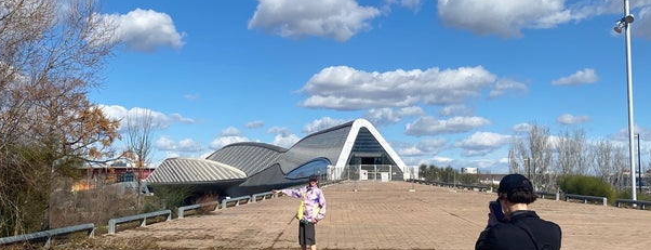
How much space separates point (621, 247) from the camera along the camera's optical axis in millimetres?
13771

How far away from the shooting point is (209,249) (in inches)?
533

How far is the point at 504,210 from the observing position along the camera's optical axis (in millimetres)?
3923

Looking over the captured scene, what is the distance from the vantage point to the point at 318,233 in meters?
17.3

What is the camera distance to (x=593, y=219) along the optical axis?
73.9ft

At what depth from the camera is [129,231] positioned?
695 inches

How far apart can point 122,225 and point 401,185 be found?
1872 inches

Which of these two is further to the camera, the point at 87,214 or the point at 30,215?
the point at 87,214

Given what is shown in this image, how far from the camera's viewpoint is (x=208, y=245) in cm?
1441

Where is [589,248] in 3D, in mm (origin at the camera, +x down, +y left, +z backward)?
(2438, -5229, -13496)

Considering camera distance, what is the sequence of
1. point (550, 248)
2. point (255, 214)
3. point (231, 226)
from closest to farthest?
1. point (550, 248)
2. point (231, 226)
3. point (255, 214)

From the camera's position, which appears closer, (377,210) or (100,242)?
(100,242)

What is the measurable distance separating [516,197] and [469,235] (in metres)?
12.9

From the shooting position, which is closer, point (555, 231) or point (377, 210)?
point (555, 231)

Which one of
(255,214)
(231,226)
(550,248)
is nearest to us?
(550,248)

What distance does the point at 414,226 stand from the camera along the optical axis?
19.2 metres

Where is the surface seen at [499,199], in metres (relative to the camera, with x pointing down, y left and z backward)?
(0.44, -1.02, -4.02)

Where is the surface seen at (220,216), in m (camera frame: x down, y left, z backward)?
(3.21, 3.68, -23.95)

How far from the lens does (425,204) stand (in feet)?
109

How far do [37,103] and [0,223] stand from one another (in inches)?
107

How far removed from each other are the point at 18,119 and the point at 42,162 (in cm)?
224

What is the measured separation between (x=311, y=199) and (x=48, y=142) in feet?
16.7

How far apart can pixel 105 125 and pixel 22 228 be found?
480 inches
